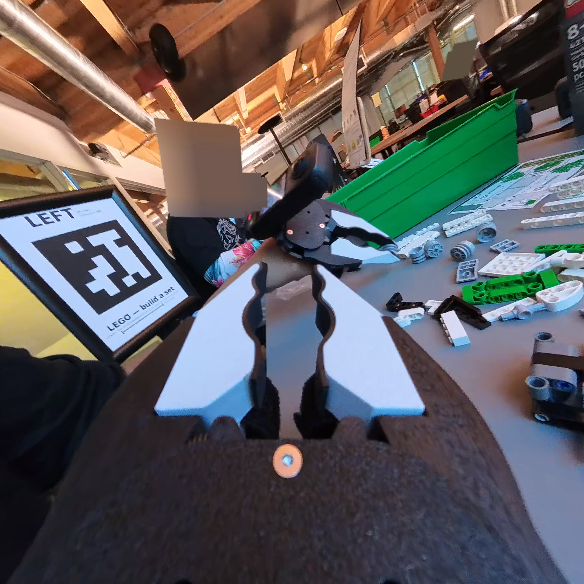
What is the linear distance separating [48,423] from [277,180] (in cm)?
34.4

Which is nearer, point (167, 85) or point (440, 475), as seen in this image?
point (440, 475)

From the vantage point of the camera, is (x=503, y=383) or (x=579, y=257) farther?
(x=579, y=257)

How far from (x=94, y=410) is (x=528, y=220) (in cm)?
52.1

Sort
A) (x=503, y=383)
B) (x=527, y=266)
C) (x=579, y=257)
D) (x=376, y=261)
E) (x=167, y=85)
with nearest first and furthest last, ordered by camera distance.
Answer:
(x=503, y=383) → (x=579, y=257) → (x=527, y=266) → (x=376, y=261) → (x=167, y=85)

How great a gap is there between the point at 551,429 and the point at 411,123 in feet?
21.05

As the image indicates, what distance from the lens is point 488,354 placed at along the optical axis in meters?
0.16

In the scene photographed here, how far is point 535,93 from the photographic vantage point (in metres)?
1.20

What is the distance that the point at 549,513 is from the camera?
9.6 centimetres

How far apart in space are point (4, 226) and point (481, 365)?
2.044 ft

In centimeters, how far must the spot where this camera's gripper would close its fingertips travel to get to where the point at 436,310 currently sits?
14.2

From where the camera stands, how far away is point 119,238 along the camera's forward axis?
0.51 meters

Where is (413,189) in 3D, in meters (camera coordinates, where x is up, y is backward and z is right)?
(0.162, -0.385, 0.191)

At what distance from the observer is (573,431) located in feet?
0.36

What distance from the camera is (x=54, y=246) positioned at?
419 millimetres

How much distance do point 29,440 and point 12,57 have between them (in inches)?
164.37

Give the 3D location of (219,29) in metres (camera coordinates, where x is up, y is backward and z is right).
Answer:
(3.282, -3.066, -0.904)

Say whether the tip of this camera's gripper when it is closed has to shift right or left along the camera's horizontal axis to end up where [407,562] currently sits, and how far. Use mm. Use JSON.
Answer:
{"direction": "right", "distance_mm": 19}

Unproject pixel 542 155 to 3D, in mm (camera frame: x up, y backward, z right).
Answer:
(203, -366, 374)

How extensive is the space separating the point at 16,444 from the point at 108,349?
0.21 metres

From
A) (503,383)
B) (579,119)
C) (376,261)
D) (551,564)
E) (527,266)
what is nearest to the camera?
(551,564)

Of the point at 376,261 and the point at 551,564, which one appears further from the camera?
the point at 376,261

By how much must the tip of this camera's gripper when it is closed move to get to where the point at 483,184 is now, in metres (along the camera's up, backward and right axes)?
(0.159, -0.246, 0.312)

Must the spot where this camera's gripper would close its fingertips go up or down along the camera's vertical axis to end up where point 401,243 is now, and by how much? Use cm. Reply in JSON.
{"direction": "up", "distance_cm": 5.7}

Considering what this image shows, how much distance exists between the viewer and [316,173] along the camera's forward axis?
0.648ft

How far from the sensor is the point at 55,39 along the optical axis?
1.78m

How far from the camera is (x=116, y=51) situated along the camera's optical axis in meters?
2.96
